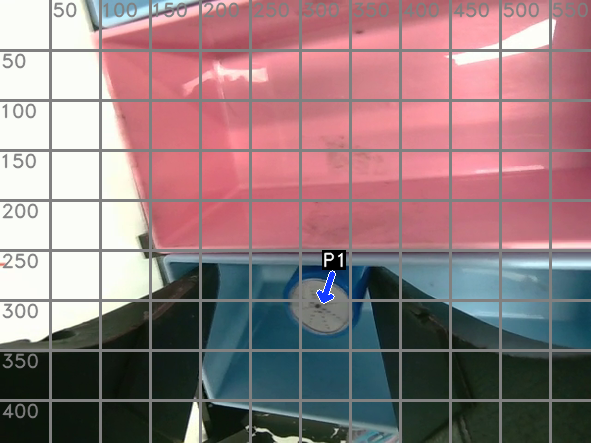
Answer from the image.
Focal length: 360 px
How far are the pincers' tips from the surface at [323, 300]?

Around 33 mm to the surface at [323, 300].

